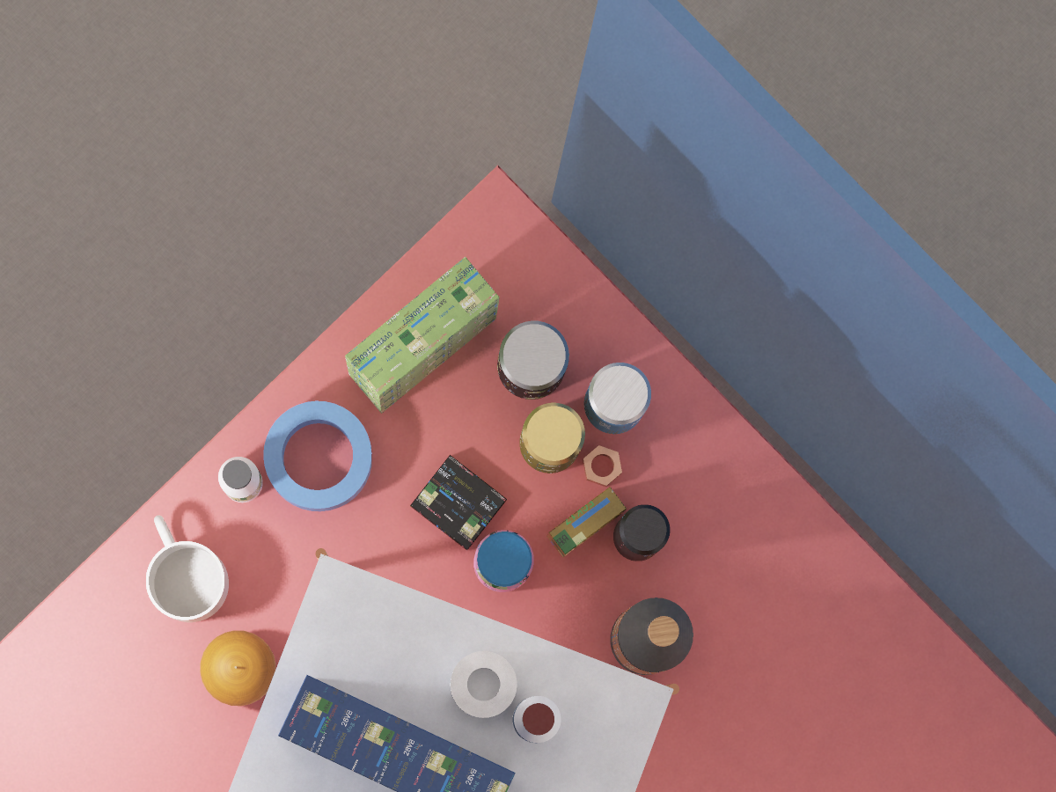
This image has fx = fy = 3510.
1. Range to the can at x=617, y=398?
Looks like 3.69 m.
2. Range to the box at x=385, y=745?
Looks like 3.24 m.
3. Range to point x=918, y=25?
Looks like 4.81 m.
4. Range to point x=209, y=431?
Looks like 4.73 m.
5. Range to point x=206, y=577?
Looks like 3.78 m.
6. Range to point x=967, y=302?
Looks like 3.27 m.
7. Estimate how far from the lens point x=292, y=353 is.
About 4.74 m.
